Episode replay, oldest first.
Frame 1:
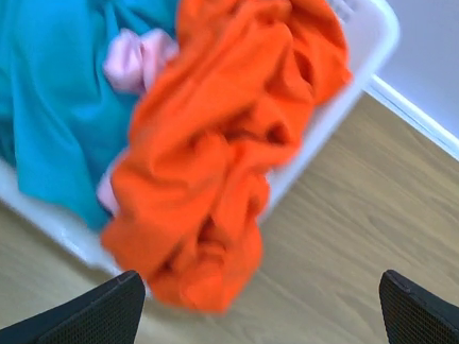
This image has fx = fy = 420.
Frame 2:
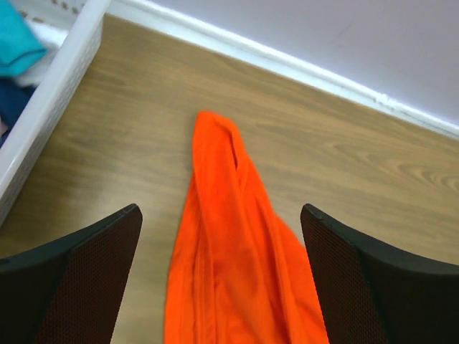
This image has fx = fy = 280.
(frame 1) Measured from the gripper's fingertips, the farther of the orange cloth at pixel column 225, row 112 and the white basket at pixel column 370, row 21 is the white basket.
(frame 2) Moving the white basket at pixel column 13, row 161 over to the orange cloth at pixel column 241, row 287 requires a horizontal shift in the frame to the right.
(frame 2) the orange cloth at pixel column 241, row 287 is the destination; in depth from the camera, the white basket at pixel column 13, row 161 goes farther
